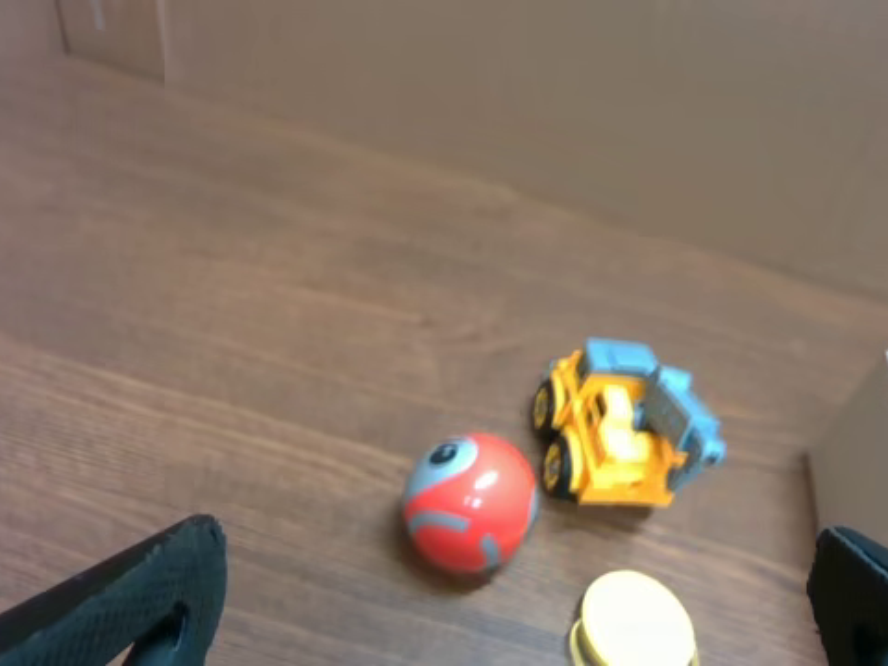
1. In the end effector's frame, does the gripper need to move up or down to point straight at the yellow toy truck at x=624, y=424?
You'd move down.
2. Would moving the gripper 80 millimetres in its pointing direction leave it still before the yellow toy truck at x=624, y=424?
Yes
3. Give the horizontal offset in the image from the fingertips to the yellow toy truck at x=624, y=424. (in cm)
It's 4.9 centimetres to the right.
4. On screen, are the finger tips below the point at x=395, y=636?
No.
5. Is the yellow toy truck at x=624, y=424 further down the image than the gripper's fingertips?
No.
